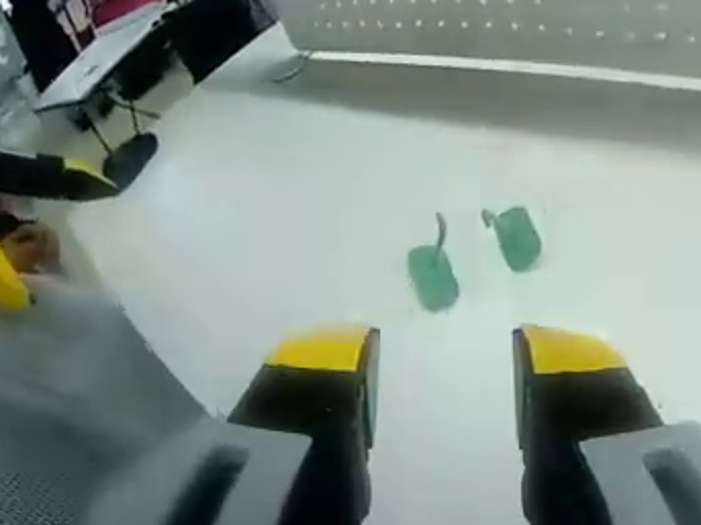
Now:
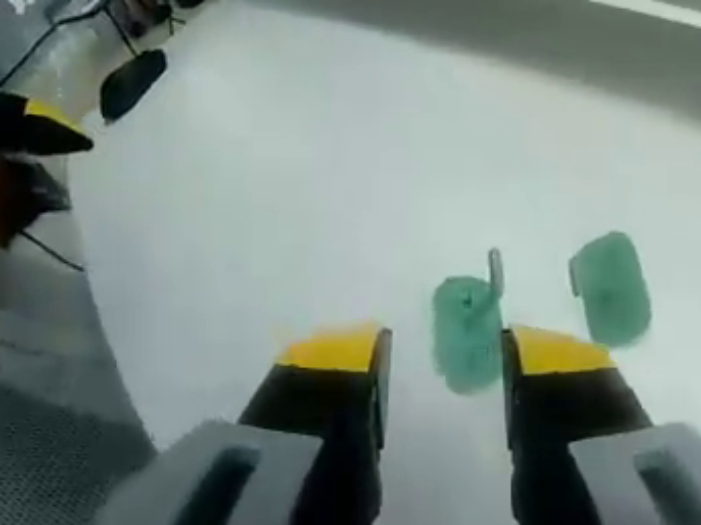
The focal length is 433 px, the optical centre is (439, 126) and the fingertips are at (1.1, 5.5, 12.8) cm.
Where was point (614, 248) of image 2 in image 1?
[517, 211]
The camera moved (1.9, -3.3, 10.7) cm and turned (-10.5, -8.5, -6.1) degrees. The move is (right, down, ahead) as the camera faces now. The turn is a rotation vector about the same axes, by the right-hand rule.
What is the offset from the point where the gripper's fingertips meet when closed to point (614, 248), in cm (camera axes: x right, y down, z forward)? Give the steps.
Same point in image 1: (517, 211)
Lens distortion: significant, but it mostly cancels in the depth
With the camera's turn undone = (517, 211) rotated by (10.5, 8.5, 6.1) degrees = (578, 144)
Shift in y = 144 − 248 = -104 px
Pixels from centre = 144 − 126 = 18 px
Depth = (focal length × move down − pixels from centre × move ahead) / shift = (433 × (-3.3) − 18 × 10.7) / (-104) = (-1428.9 − 192.6) / (-104) = -1621.5 / (-104) = 15.6 cm
Right of the camera ≈ 6.9 cm
Down from the camera ≈ 4.8 cm
From the fingertips = (right, down, depth) − fingertips = (6.9, 4.8, 15.6) − (1.1, 5.5, 12.8) = (5.8, -0.7, 2.8) cm
Between the fingers? no
